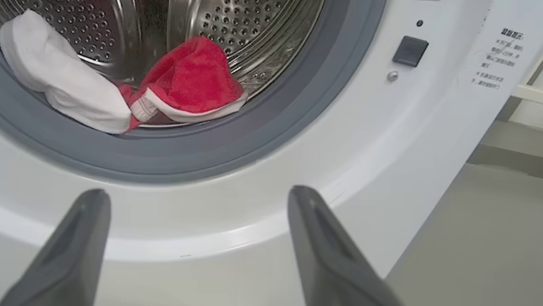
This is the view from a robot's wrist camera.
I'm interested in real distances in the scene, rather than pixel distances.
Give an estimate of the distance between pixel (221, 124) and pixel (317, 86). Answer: 8.8 centimeters
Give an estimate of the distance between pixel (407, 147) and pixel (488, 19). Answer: 10.7 centimeters
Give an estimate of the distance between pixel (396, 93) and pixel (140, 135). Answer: 20.4 centimeters
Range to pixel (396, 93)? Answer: 36.4 centimeters
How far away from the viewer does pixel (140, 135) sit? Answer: 35.8 centimeters
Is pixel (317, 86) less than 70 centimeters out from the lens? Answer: yes
